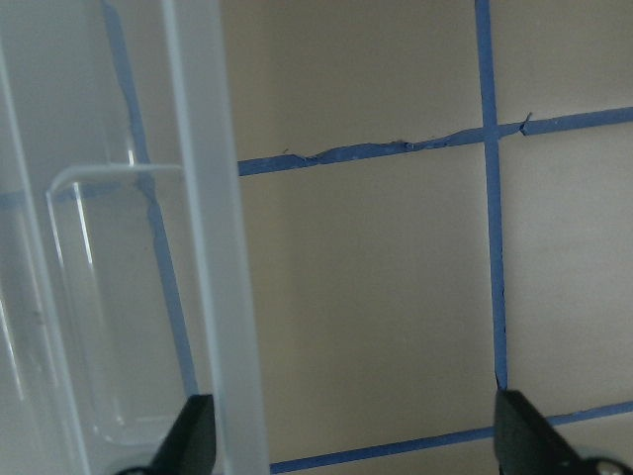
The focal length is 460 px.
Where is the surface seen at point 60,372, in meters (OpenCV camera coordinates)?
(-0.192, 0.102, 0.335)

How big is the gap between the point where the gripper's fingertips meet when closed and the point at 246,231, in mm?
186

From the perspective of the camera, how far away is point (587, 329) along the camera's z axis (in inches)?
14.16

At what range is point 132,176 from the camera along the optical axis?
0.309 meters

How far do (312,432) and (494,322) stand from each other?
16.7cm

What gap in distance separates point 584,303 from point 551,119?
145 millimetres

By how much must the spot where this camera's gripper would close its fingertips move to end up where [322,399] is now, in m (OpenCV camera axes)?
(-0.010, 0.068, 0.196)

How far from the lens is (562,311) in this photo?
355 mm

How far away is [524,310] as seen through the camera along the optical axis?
0.352 m

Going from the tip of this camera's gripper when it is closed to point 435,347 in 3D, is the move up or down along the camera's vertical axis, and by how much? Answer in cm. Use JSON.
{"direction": "down", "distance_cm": 2.7}

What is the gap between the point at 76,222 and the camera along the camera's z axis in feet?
1.027

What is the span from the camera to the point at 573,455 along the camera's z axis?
0.111m

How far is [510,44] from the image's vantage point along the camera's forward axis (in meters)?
0.308

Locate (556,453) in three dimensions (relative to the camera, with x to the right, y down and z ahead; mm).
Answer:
(57, 53, 110)

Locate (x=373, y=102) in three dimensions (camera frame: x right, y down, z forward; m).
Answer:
(0.034, -0.090, 0.310)

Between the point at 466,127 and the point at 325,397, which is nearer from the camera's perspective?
the point at 466,127

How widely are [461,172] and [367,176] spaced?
0.067 meters

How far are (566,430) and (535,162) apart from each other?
226 mm

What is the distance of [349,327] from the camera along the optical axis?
13.55 inches

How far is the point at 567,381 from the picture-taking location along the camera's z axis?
0.368 metres

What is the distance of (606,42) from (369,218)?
0.203m

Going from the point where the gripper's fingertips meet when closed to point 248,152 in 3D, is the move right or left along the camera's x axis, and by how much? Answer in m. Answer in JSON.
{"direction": "left", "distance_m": 0.061}

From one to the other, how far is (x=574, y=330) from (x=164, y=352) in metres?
0.316

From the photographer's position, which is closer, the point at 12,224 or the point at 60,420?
the point at 12,224
